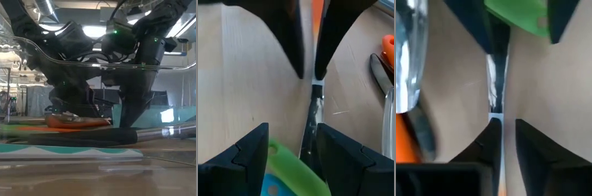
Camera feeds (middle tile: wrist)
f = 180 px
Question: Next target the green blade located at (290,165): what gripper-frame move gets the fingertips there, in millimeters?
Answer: 1 mm left, 21 mm down, 7 mm back.

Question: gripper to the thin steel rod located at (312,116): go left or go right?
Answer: Right.

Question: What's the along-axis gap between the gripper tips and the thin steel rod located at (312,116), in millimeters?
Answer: 21 mm.

